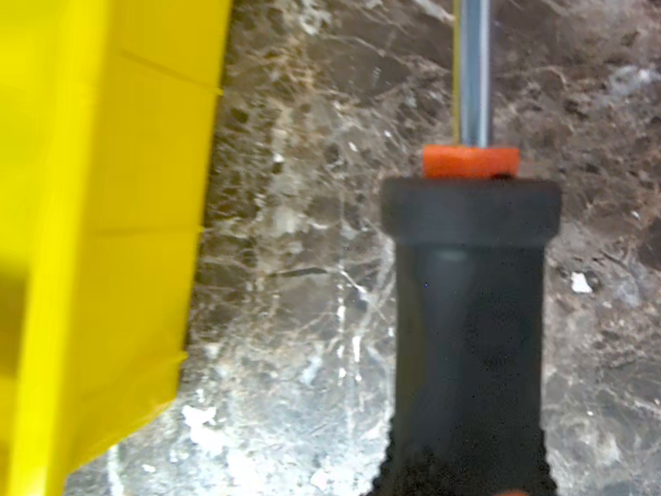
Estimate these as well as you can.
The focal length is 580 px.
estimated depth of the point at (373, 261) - 20.9 cm.
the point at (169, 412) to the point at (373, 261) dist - 9.3 cm.
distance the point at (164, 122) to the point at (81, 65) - 3.7 cm.
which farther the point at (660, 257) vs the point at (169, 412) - The point at (169, 412).
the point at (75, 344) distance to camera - 16.6 cm.
